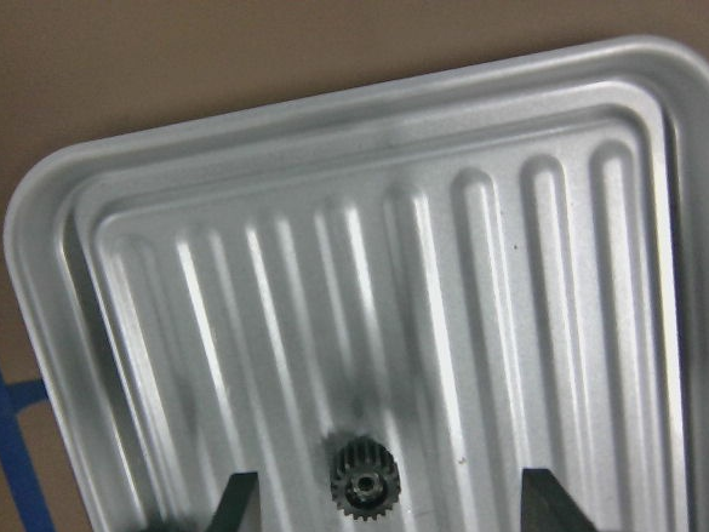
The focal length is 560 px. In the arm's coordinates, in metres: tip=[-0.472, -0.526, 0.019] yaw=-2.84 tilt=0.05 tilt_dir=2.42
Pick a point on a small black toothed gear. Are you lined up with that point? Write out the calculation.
Small black toothed gear: pixel (364, 472)
Where the gripper would land: (384, 475)
Gap right in the image: about -0.006 m
Gap up in the image: about 0.001 m
Image right, in the arm's axes = (cos(yaw), sin(yaw)) = (cos(-2.84), sin(-2.84)) = (-0.955, -0.297)
Image up, in the arm's axes = (-sin(yaw), cos(yaw)) = (0.297, -0.955)
Move = gap right * image right + gap up * image up = -0.006 * (-0.955, -0.297) + 0.001 * (0.297, -0.955) = (0.006, 0.001) m
Target = tip + move = (-0.472, -0.526) + (0.006, 0.001) = (-0.466, -0.525) m
Length of the move = sqrt(0.006^2 + 0.001^2) = 0.006 m
Lined up (within 0.02 m)? 0.006 < 0.02, so yes
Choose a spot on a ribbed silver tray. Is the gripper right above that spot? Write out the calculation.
Ribbed silver tray: pixel (423, 266)
Where the gripper would land: (384, 475)
Gap right in the image: about 0.013 m
Gap up in the image: about 0.063 m
Image right, in the arm's axes = (cos(yaw), sin(yaw)) = (cos(-2.84), sin(-2.84)) = (-0.955, -0.297)
Image up, in the arm's axes = (-sin(yaw), cos(yaw)) = (0.297, -0.955)
Move = gap right * image right + gap up * image up = 0.013 * (-0.955, -0.297) + 0.063 * (0.297, -0.955) = (0.006, -0.064) m
Target = tip + move = (-0.472, -0.526) + (0.006, -0.064) = (-0.466, -0.590) m
Length of the move = sqrt(0.006^2 + (-0.064)^2) = 0.064 m
Lined up (within 0.02 m)? 0.064 >= 0.02, so no
